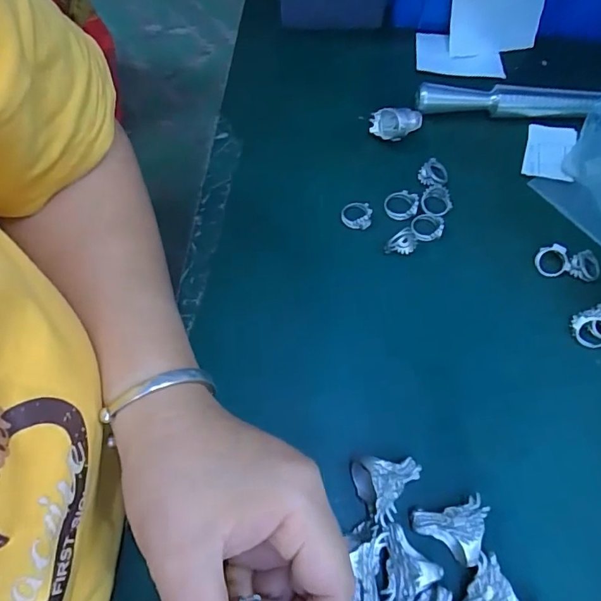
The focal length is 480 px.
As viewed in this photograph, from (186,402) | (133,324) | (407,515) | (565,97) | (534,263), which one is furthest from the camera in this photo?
(565,97)

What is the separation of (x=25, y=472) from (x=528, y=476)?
0.831 ft

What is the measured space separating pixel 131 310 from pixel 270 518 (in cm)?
10.9

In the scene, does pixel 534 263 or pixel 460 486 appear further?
pixel 534 263

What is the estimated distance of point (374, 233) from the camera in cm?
33.8

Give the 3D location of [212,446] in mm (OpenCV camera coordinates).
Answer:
(-33, 55, 181)

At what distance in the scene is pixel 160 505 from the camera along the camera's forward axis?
6.75 inches

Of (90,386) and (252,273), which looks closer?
(90,386)

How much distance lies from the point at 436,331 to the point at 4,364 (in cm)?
24.0

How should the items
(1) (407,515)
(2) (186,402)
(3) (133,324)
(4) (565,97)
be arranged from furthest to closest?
(4) (565,97) → (1) (407,515) → (3) (133,324) → (2) (186,402)

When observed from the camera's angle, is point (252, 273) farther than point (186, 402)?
Yes

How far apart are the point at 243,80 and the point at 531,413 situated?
331 millimetres

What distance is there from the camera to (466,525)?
246 mm

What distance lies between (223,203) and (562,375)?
25.6 cm

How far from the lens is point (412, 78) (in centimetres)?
39.5

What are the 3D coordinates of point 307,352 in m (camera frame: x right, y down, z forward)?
(0.005, 0.034, 0.310)

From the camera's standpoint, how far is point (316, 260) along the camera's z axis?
1.096ft

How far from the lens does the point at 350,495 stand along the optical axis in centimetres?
26.9

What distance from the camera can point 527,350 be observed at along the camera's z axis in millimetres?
305

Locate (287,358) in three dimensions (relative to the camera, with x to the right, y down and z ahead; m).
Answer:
(-0.008, 0.037, 0.307)

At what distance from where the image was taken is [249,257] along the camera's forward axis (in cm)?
33.4

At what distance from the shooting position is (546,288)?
32.3 cm

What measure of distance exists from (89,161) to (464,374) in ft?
0.793
